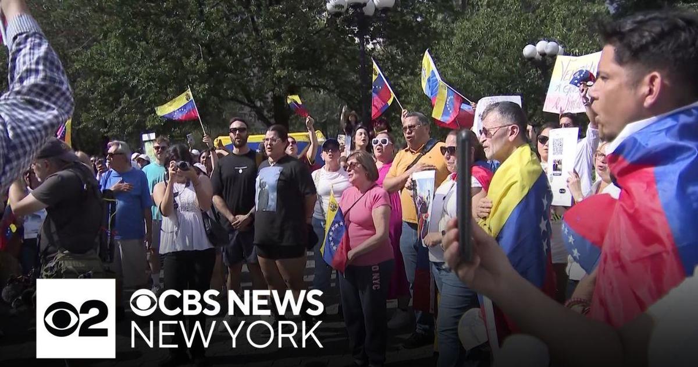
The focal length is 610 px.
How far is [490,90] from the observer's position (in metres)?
23.3

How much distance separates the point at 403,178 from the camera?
5.11m

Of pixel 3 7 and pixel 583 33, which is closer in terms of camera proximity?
pixel 3 7

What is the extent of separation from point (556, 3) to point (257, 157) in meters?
19.0

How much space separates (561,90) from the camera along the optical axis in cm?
669

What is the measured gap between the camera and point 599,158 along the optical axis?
4.54 m

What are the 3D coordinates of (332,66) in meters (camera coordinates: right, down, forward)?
(-0.60, -4.21, 22.12)

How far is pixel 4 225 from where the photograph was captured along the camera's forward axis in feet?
20.6

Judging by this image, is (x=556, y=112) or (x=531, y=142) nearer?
(x=531, y=142)

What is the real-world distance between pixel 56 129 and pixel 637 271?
1503mm

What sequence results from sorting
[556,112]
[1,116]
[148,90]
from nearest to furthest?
[1,116]
[556,112]
[148,90]

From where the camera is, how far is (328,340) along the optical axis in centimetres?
565

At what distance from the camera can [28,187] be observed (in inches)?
273

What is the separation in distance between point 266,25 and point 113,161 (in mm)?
14805

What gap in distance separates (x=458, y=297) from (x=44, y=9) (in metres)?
25.6

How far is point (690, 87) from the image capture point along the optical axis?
132 centimetres

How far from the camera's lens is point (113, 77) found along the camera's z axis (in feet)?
69.2

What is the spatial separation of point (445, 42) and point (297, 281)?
64.7ft

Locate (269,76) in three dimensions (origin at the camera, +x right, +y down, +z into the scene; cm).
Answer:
(-270, -360, 2066)

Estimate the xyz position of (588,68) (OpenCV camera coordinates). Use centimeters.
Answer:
(249, -119, 636)

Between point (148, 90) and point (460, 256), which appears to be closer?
point (460, 256)

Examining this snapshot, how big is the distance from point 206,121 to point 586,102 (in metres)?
21.6

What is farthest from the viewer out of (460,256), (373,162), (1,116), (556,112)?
(556,112)
